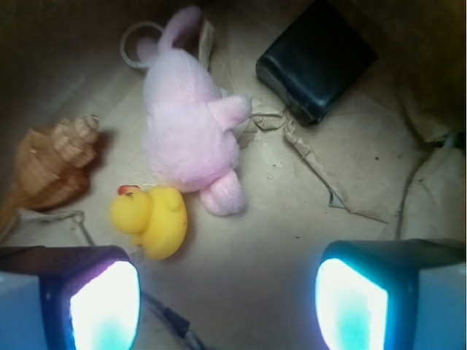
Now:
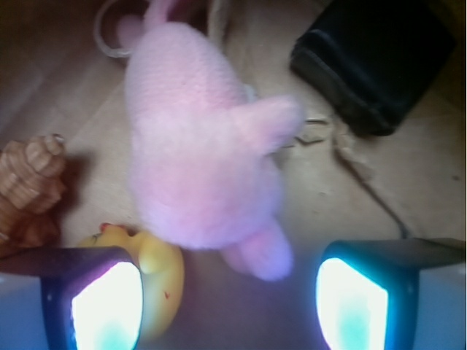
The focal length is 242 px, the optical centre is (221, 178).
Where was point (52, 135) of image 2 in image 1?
[91, 115]
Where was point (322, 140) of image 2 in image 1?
[276, 128]
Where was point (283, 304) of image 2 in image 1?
[244, 239]
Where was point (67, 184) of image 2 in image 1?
[97, 151]
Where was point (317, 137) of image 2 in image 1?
[272, 126]
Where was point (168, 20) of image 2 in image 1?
[172, 47]
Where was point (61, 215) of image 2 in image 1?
[91, 173]
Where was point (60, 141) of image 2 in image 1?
[97, 119]
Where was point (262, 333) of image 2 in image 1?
[228, 258]
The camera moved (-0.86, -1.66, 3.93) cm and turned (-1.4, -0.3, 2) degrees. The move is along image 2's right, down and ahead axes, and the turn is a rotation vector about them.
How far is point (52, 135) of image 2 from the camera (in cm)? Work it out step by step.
Same point in image 1: (91, 115)
Lens distortion: too large to triangulate
Depth by eye ≈ 7.5 cm
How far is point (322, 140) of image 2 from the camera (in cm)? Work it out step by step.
Same point in image 1: (276, 128)
Lens distortion: small
With the camera's turn undone = (276, 128) rotated by (1.4, 0.3, -2) degrees = (276, 120)
Shift in x = 276 − 322 = -46 px
Pixels from centre = 276 − 221 = 55 px
Depth = (focal length × move right − pixels from centre × move ahead) / shift = (242 × (-0.86) − 55 × 3.93) / (-46) = (-208.12 − 216.15) / (-46) = -424.27 / (-46) = 9.2 cm
